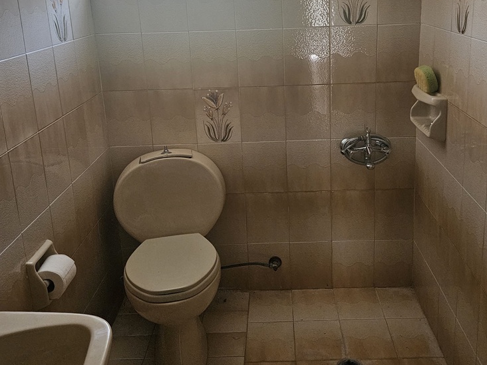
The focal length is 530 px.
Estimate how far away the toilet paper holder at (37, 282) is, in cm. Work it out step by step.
Edge pixels: (46, 240), (36, 310)
True size: about 22.4 cm
Size in pixels = sqrt((46 - 36)^2 + (310 - 240)^2) = 71 px
Distance = focal length * true size / size in pixels = 530 * 22.4 / 71 = 167.2 cm
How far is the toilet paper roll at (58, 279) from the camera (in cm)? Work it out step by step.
Edge pixels: (74, 261), (49, 298)
True size: about 14.2 cm
Size in pixels = sqrt((74 - 49)^2 + (298 - 261)^2) = 45 px
Distance = focal length * true size / size in pixels = 530 * 14.2 / 45 = 167.2 cm
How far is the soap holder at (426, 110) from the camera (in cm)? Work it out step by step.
Edge pixels: (414, 84), (443, 142)
True size: about 24.8 cm
Size in pixels = sqrt((443 - 414)^2 + (142 - 84)^2) = 65 px
Distance = focal length * true size / size in pixels = 530 * 24.8 / 65 = 202.2 cm
